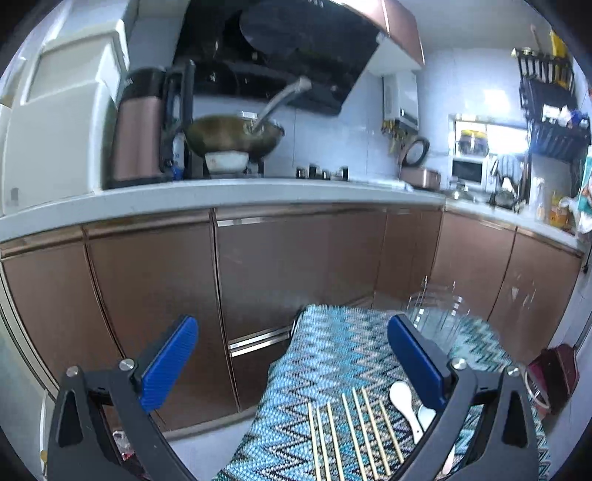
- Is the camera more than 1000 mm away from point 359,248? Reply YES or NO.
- NO
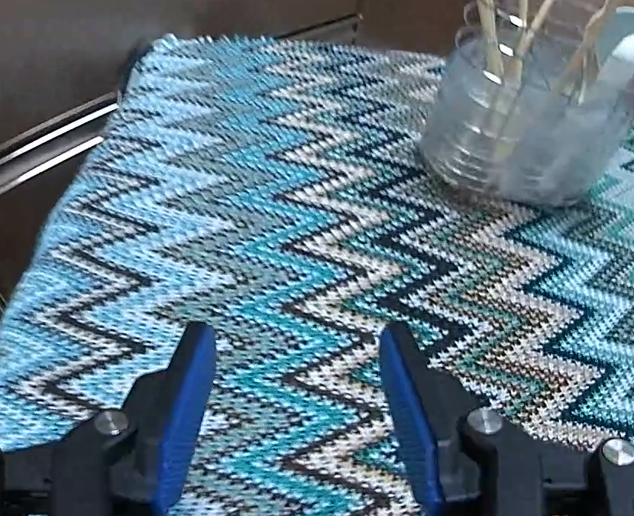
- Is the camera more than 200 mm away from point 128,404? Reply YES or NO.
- NO
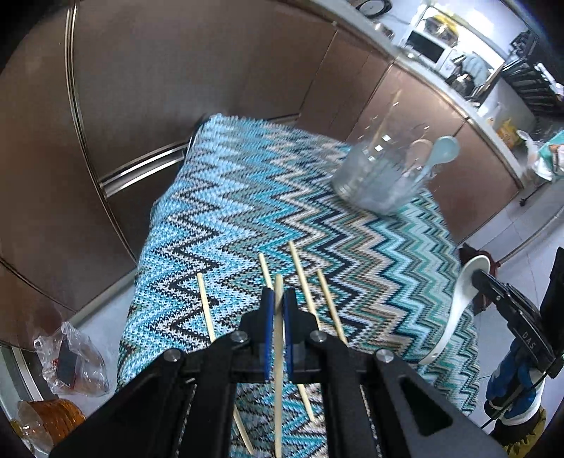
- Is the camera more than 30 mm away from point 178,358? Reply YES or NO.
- YES
